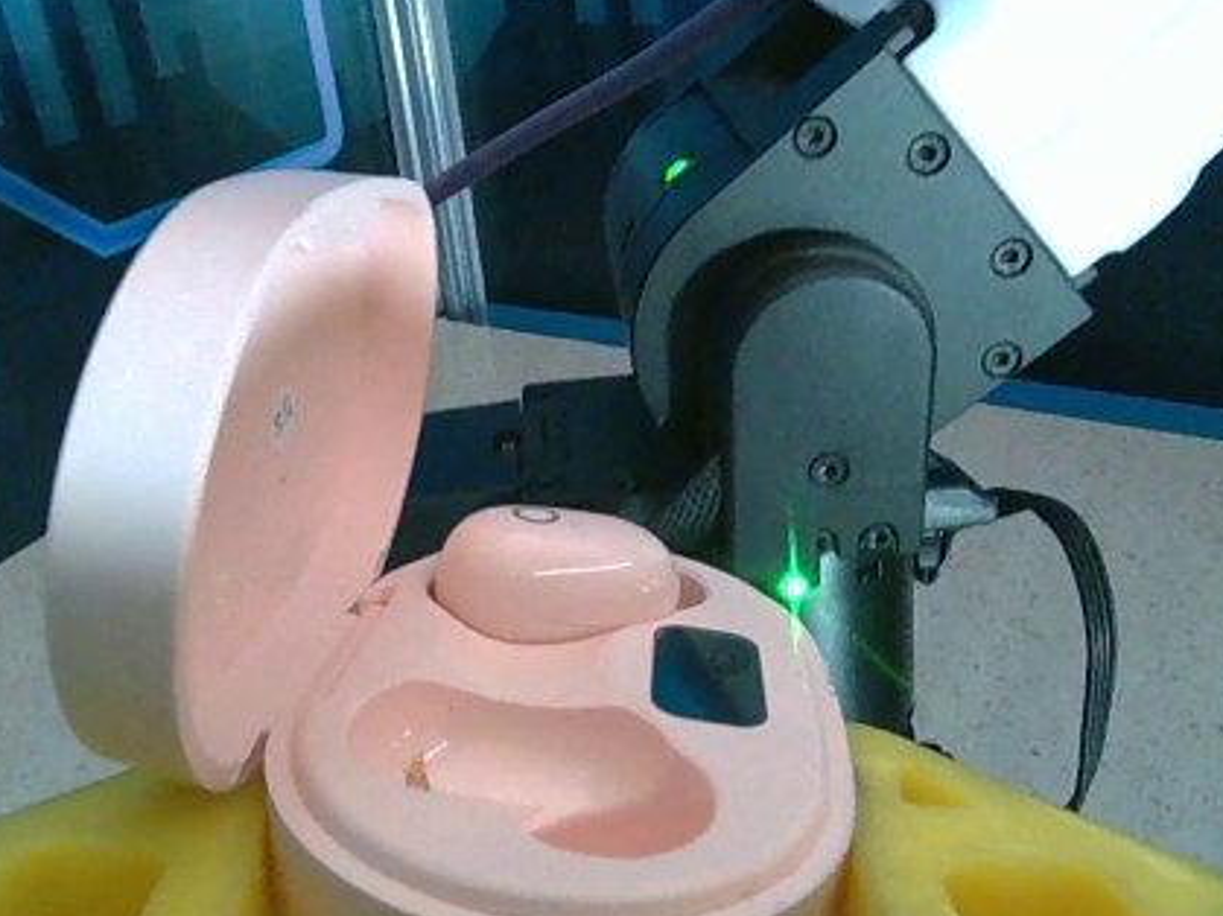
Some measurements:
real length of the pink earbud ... 0.020 m
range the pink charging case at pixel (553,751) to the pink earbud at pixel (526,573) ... 0.017 m
